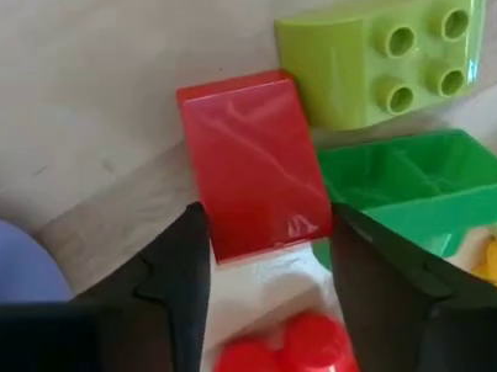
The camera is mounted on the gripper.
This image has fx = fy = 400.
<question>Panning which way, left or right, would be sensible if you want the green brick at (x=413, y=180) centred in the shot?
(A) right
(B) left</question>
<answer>(A) right</answer>
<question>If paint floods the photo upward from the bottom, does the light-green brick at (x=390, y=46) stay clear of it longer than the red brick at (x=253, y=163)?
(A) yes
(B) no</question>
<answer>(A) yes</answer>
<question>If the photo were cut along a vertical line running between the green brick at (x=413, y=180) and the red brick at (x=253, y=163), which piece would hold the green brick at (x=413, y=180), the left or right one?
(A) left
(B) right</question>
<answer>(B) right</answer>
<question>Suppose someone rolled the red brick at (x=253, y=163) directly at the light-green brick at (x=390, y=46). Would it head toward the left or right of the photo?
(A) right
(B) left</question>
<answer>(A) right</answer>
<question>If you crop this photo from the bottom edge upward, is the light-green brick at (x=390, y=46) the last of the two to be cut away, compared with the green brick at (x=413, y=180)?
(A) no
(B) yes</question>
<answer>(B) yes</answer>
